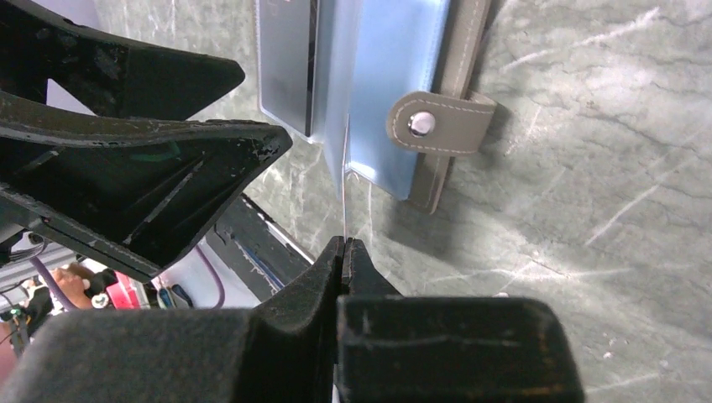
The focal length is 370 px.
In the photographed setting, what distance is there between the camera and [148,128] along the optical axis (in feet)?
0.427

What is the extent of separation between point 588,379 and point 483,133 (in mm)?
111

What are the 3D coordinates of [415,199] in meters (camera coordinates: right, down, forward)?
(0.026, 0.000, 0.179)

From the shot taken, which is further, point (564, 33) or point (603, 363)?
point (603, 363)

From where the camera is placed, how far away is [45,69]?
17.0cm

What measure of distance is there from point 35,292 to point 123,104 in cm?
94.8

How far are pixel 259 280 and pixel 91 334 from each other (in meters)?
0.360

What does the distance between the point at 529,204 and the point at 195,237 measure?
0.141 meters

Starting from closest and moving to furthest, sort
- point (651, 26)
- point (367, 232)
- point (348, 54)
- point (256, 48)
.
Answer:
point (651, 26), point (348, 54), point (367, 232), point (256, 48)

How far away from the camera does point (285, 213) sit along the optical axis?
0.298 metres

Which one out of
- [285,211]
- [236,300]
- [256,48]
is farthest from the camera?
[236,300]

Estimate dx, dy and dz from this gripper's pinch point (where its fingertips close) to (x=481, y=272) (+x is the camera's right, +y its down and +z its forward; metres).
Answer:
(0.062, 0.016, 0.022)

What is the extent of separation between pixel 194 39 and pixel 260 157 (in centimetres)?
22.5

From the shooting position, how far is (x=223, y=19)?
0.273 metres

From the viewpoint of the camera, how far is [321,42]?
185 mm

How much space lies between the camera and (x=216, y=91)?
215 millimetres

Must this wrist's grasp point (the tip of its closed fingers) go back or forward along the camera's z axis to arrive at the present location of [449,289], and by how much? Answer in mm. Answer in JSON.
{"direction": "forward", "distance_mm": 41}

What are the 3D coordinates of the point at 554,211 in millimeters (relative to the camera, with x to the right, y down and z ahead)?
(73, 5, 137)

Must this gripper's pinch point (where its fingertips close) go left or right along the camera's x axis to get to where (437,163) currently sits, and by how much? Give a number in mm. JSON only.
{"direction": "right", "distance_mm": 39}

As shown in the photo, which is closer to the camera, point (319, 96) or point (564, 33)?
point (564, 33)

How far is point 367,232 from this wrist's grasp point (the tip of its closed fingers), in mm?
77

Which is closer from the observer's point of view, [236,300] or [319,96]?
[319,96]

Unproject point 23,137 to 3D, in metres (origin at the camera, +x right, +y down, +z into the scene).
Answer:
(-0.095, -0.018, 0.101)

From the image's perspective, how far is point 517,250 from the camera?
0.504ft

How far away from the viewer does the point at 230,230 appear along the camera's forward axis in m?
0.396

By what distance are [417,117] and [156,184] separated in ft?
0.345

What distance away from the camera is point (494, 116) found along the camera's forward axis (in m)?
0.142
